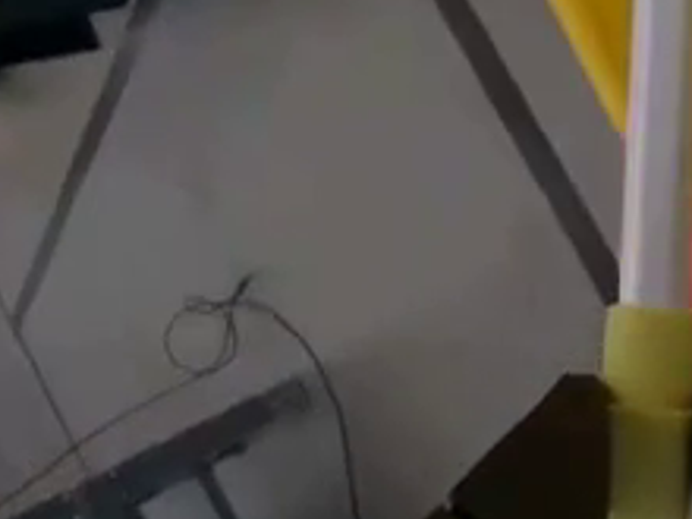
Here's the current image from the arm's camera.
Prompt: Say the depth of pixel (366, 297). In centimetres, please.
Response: 209.3 centimetres

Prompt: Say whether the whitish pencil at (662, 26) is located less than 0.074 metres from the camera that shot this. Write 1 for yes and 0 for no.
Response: 0

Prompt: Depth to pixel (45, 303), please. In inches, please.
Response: 158.9 inches

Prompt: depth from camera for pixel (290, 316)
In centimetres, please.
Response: 240.3 centimetres

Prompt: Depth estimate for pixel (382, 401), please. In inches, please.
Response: 86.3 inches

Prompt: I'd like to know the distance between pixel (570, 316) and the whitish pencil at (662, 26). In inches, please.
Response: 59.3 inches

